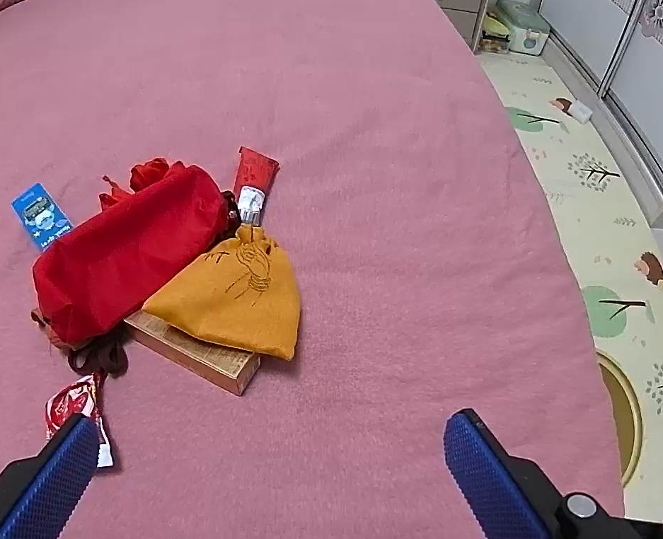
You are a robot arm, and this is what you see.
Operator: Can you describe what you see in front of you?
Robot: I see a pink fabric surface with a small pile of items on its left side, including red and mustard-yellow cloth items, a tan box, a blue packet and some red-and-white packaging. To the right, below the edge of the pink surface, there is a pale floor covering printed with trees and hedgehogs. Two blue-padded gripper fingers reach in from the bottom of the view.
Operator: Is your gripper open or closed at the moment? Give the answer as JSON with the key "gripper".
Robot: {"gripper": "open"}
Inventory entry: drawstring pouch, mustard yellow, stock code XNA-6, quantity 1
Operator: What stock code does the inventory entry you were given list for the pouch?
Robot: The stock code listed for the pouch is XNA-6.
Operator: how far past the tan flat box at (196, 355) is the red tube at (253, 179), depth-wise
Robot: 0.115 m, approximately.
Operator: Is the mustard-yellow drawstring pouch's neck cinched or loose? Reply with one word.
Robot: Cinched
